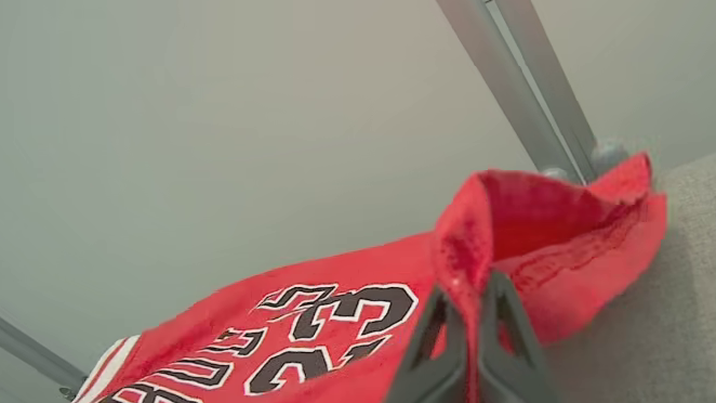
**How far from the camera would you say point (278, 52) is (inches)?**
23.7 in from the camera.

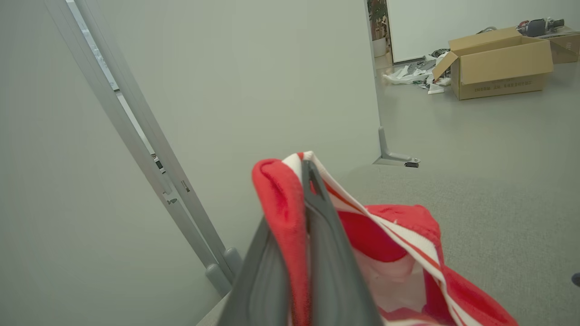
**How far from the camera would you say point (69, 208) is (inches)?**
16.4 in from the camera.

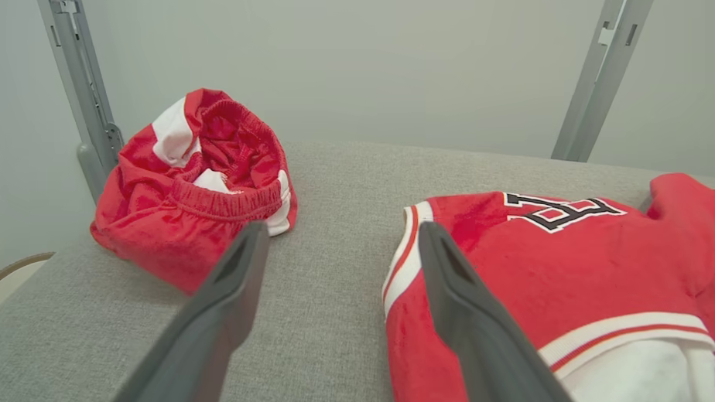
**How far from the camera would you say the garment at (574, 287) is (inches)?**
8.2 in from the camera.

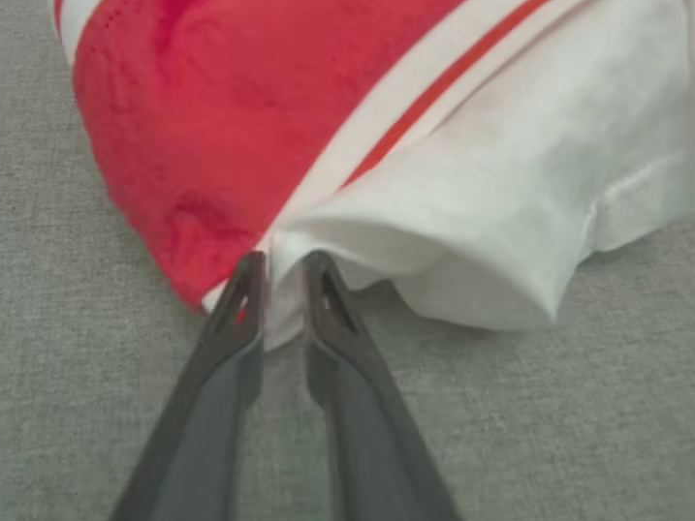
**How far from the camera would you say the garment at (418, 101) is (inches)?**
4.3 in from the camera.

